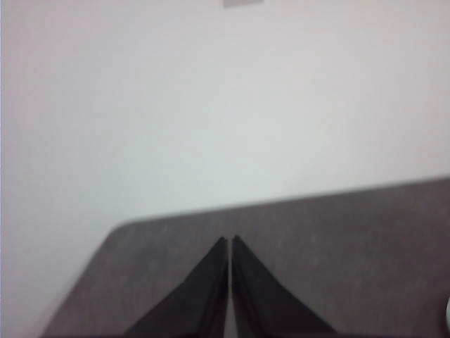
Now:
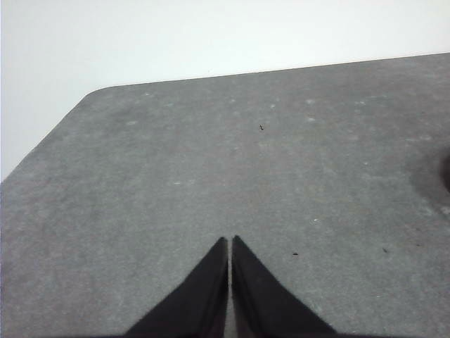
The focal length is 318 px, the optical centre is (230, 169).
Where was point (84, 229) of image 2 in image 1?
out of view
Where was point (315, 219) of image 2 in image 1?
out of view
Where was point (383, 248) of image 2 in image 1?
out of view
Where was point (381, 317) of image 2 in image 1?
out of view
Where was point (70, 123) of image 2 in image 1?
[97, 266]
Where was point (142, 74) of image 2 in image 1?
[161, 209]
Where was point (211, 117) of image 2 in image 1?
hidden
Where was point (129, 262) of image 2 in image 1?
out of view
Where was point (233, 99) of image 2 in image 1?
hidden
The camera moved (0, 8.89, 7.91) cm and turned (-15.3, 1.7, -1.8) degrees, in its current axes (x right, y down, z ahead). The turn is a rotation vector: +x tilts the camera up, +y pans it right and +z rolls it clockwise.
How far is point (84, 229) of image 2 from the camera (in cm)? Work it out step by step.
In image 1: out of view, so can't triangulate
Depth: about 31.4 cm
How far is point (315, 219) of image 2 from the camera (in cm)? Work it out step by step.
In image 1: out of view, so can't triangulate
Depth: about 29.9 cm
